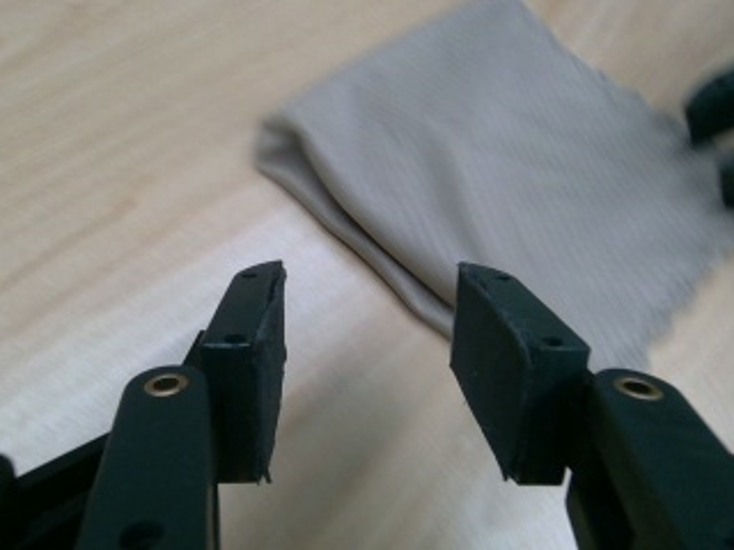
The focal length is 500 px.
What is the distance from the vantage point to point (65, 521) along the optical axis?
0.06m

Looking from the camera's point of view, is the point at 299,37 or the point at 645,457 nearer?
the point at 645,457

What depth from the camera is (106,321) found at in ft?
0.41

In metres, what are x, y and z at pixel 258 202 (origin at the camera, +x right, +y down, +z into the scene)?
(-0.034, -0.022, 0.150)

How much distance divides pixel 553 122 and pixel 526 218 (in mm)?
46

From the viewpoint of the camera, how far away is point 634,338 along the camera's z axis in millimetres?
144

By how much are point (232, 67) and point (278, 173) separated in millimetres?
53

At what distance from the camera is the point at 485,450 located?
4.87 inches

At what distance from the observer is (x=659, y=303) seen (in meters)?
0.15

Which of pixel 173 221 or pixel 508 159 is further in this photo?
pixel 508 159

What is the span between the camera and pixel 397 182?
0.16 meters

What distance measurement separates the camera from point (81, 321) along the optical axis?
0.12 m

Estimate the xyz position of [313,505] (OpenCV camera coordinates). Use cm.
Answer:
(-1.2, 5.2, 11.2)

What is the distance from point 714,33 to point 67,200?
0.851 ft

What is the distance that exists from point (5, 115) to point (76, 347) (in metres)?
0.09

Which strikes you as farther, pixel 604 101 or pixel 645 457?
pixel 604 101

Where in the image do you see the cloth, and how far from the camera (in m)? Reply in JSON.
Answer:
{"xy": [512, 173], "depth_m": 0.168}

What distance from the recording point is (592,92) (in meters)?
0.19
